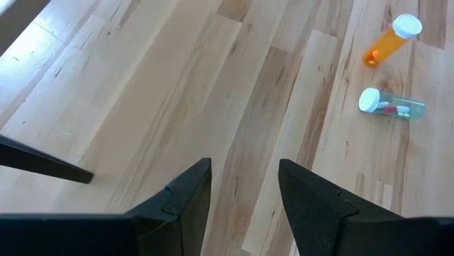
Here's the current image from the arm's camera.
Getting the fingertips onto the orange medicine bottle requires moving 17.1 centimetres right, 7.2 centimetres up and 15.8 centimetres forward.
